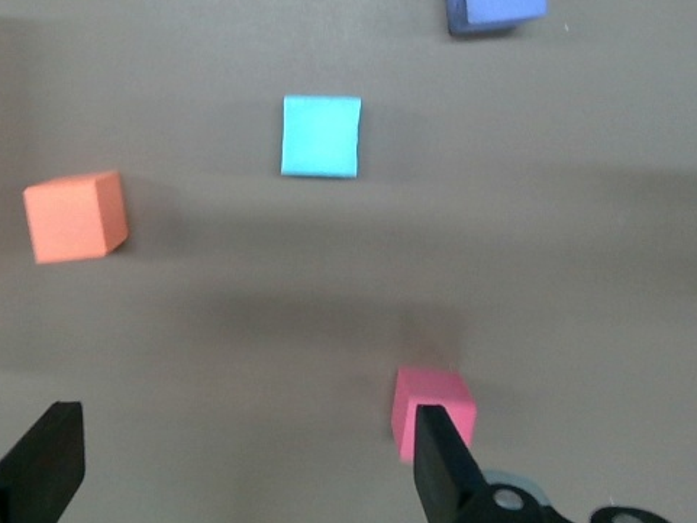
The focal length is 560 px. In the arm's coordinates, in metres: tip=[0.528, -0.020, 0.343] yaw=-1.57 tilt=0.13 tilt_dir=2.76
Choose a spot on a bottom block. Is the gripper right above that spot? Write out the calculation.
Bottom block: at (419, 386)
Spot straight below the gripper: (294, 193)
Gap right in the picture ≈ 0.111 m
Gap up in the picture ≈ -0.173 m
Picture right, in the arm's axes = (cos(yaw), sin(yaw)) = (cos(-1.57), sin(-1.57)) = (0.001, -1.000)
Picture up, in the arm's axes = (-sin(yaw), cos(yaw)) = (1.000, 0.001)
Move = gap right × picture right + gap up × picture up = 0.111 × (0.001, -1.000) + (-0.173) × (1.000, 0.001) = (-0.173, -0.111) m
Target = tip + move = (0.528, -0.020) + (-0.173, -0.111) = (0.355, -0.131) m
Length of the move = √((-0.173)² + (-0.111)²) = 0.206 m
Lined up (within 0.02 m)? 0.206 ≥ 0.02, so no
